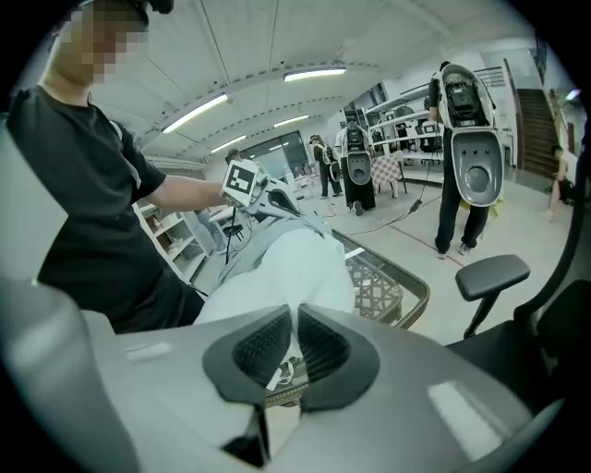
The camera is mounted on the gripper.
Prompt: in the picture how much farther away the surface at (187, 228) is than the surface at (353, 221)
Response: Around 0.32 m

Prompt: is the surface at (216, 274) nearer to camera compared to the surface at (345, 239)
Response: No

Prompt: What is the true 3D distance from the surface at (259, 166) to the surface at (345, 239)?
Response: Around 0.44 m

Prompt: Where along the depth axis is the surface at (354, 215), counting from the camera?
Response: Around 2.20 m

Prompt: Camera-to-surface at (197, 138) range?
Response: Around 2.90 m

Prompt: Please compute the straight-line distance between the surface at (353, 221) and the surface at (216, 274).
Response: Around 2.34 m

